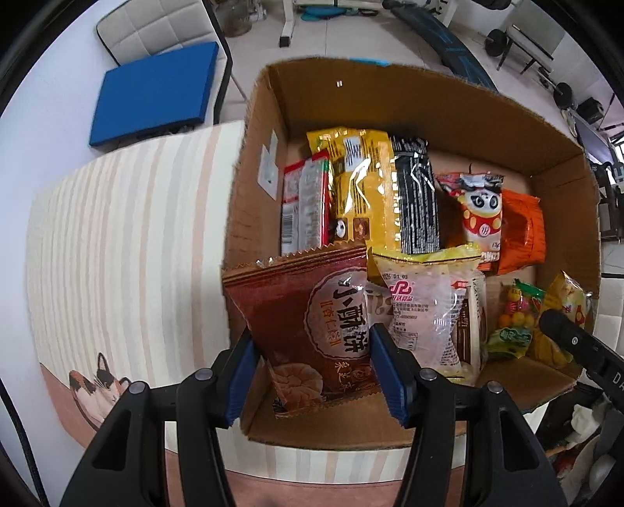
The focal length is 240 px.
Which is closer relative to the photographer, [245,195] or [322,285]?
[322,285]

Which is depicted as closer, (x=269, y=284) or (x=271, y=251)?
(x=269, y=284)

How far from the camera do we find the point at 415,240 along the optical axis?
17.8 centimetres

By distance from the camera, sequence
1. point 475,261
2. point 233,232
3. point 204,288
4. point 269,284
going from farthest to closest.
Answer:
point 204,288, point 475,261, point 233,232, point 269,284

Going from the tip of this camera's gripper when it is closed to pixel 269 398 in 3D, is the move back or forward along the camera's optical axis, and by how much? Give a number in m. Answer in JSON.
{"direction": "forward", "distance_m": 0.028}

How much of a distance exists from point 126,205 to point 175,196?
9.1 centimetres

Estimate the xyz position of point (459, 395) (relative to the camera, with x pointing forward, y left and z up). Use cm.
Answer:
(6.3, -5.1, -4.6)

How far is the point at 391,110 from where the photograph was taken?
0.165 m

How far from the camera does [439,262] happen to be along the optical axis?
0.499 feet

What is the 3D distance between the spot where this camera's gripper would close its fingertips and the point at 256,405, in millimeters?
75

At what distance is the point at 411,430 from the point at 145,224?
334mm

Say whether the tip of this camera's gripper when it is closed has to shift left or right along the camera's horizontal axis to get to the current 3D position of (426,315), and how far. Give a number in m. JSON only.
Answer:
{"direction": "right", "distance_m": 0.076}

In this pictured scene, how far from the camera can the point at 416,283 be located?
0.489 feet

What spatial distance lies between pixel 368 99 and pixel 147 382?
408 mm

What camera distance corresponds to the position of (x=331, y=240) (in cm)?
18.2

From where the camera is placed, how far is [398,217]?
17.8 cm

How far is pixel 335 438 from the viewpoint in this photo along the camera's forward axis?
11.8 cm

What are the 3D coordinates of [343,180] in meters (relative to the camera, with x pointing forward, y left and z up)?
(0.180, -0.024, 0.066)

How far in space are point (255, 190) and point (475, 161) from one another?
0.237 m

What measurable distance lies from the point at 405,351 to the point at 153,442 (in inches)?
3.93

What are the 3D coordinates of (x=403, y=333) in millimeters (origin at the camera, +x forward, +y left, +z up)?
(154, -63, -48)

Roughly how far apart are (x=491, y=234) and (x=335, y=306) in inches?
7.04

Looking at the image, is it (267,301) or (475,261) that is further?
(475,261)

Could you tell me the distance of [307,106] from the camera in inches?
6.70

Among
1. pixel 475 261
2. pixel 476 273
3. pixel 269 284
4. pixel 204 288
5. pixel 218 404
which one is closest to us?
pixel 218 404

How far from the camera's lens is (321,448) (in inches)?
4.37

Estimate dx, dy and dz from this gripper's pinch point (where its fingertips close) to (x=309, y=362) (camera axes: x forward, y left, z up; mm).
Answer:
(-30, 2, -9)
